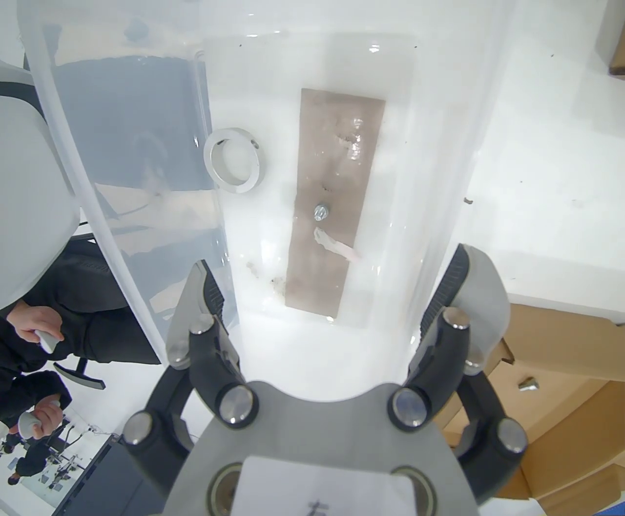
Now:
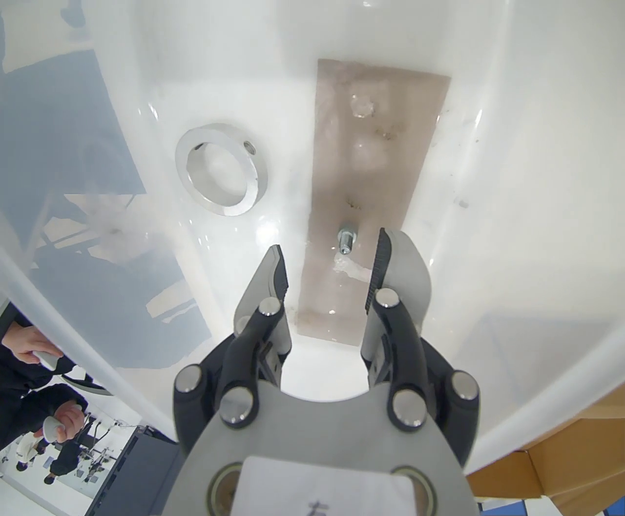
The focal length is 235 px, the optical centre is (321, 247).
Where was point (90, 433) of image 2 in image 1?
[61, 436]
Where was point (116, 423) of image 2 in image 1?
[90, 428]
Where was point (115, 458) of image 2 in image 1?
[83, 467]
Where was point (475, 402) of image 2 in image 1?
on the gripper
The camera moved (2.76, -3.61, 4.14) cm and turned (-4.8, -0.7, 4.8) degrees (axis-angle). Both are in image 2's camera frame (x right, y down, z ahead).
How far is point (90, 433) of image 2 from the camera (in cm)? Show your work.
Same point in image 1: (61, 436)
Lens distortion: too large to triangulate
Depth by eye ≈ 390.6 cm
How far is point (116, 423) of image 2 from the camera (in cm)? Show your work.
Same point in image 1: (90, 428)
Lens distortion: too large to triangulate
Depth by eye ≈ 411.6 cm
